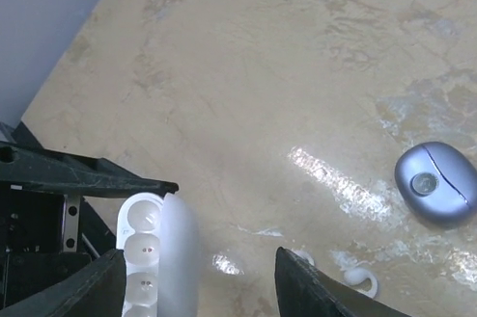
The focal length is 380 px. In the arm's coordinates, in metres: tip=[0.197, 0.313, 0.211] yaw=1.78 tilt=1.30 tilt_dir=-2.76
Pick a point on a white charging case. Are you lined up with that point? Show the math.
White charging case: pixel (157, 234)
Spot straight below the gripper: (328, 307)
Offset right in the image ≈ -0.023 m
Offset up in the image ≈ 0.013 m
Image right, in the arm's axes = (cos(yaw), sin(yaw)) = (cos(1.78), sin(1.78)) = (-0.208, 0.978)
Image up, in the arm's axes = (-sin(yaw), cos(yaw)) = (-0.978, -0.208)
Move = offset right × image right + offset up × image up = -0.023 × (-0.208, 0.978) + 0.013 × (-0.978, -0.208) = (-0.008, -0.025) m
Goal = tip + move = (0.197, 0.313) + (-0.008, -0.025) = (0.189, 0.288) m
Distance to move = √((-0.008)² + (-0.025)²) = 0.026 m
Lined up (within 0.02 m)? 0.026 ≥ 0.02, so no
